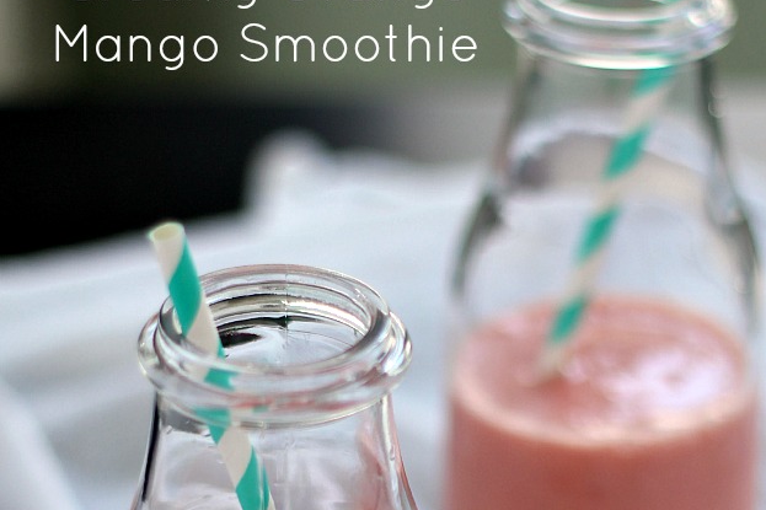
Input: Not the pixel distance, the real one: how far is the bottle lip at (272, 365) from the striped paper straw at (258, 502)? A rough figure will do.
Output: It comes to 0.03 m.
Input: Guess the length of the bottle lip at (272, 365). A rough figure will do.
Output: It's about 0.04 m long.
